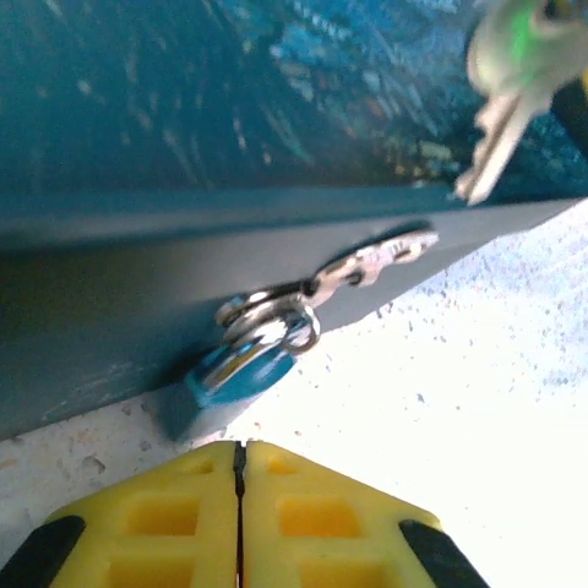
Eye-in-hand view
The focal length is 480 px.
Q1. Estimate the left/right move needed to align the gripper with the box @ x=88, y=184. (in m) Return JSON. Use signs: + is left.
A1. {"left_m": 0.012}

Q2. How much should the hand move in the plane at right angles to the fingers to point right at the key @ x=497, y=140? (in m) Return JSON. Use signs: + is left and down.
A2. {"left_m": -0.033, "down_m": -0.063}

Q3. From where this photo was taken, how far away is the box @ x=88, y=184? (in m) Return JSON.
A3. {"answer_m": 0.038}

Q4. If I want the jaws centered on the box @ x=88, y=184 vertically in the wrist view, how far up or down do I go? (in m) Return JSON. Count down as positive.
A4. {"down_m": -0.063}

